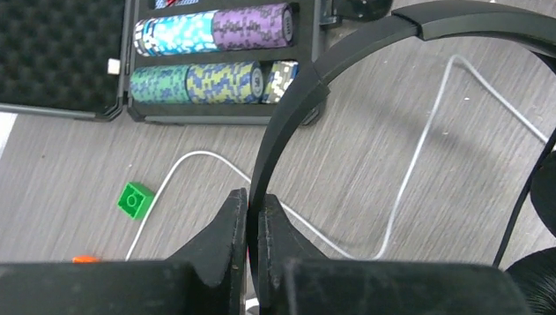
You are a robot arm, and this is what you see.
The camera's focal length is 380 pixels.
In camera coordinates, point (541, 169) has a depth of 5.9 in.
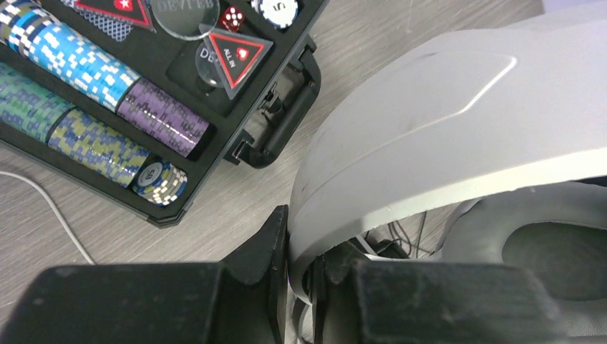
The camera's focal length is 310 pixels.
In camera coordinates, point (337, 51) has a depth of 15.4 in.
